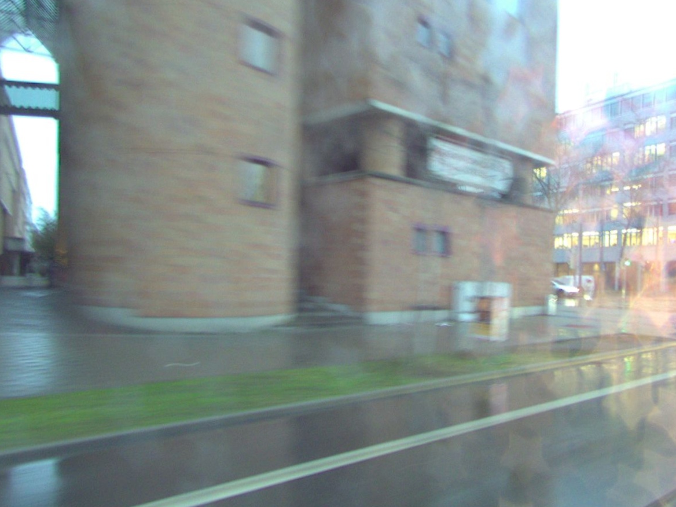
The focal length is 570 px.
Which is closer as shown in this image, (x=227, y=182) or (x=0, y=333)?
(x=0, y=333)

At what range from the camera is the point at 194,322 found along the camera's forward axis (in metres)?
13.5

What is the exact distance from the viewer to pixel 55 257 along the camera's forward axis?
24.0 m

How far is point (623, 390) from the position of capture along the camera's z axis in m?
8.52

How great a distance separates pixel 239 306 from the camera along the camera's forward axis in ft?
46.0

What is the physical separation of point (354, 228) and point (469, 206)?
5364 mm

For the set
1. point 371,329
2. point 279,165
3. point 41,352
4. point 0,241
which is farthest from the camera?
point 0,241

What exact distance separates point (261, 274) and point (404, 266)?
566cm

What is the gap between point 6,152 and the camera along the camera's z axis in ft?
219

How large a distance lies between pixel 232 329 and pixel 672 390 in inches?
361

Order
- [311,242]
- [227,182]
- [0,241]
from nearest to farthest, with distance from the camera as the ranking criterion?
[227,182], [311,242], [0,241]

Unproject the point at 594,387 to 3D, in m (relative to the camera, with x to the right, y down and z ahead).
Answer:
(3.88, 1.95, 8.78)

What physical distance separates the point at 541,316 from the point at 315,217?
983 cm

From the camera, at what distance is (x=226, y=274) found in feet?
45.4

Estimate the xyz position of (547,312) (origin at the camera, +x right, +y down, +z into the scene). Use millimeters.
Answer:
(9031, 2455, 25103)

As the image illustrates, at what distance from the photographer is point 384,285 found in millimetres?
17791

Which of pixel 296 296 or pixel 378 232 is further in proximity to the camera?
pixel 296 296

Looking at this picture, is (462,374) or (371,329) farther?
(371,329)

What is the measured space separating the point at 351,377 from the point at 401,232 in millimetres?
9832

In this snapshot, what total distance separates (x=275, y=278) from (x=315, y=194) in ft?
16.7

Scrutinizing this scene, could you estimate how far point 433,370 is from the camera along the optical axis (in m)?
9.73

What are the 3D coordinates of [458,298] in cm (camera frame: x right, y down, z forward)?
(421, 154, 2034)

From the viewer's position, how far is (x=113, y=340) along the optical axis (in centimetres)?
1124
